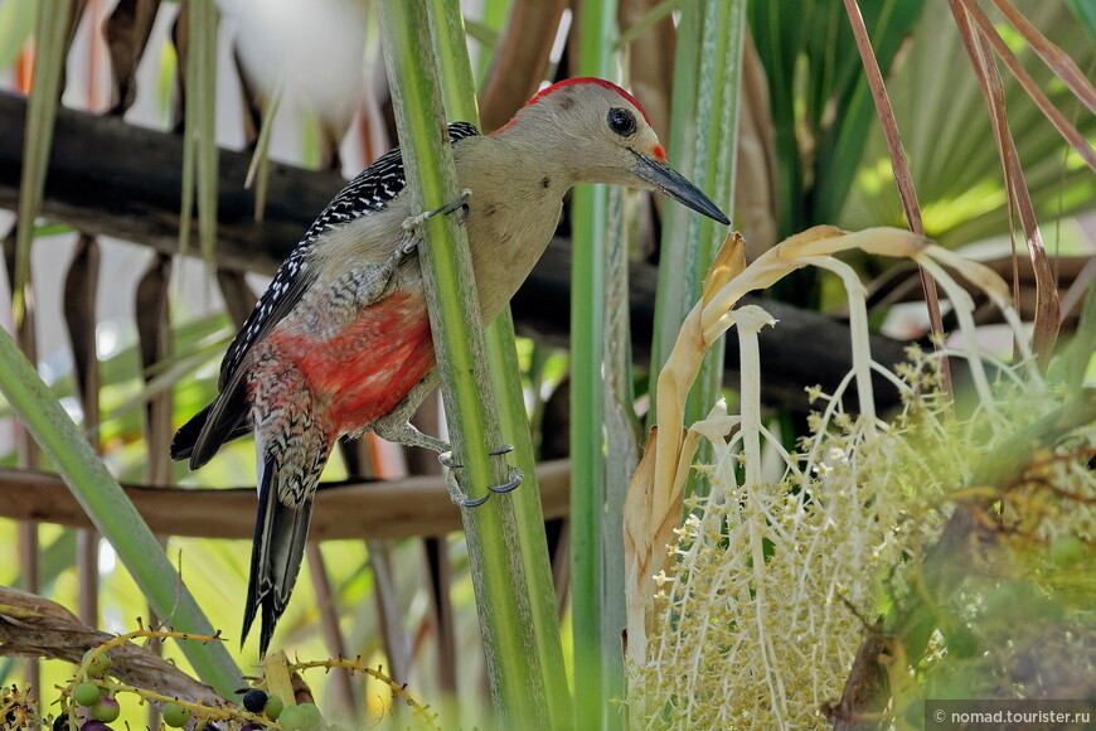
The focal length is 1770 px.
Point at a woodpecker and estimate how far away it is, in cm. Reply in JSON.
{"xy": [378, 305], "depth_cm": 49.6}
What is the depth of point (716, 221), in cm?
46.9
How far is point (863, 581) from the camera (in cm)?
34.3
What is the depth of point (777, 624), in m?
0.360
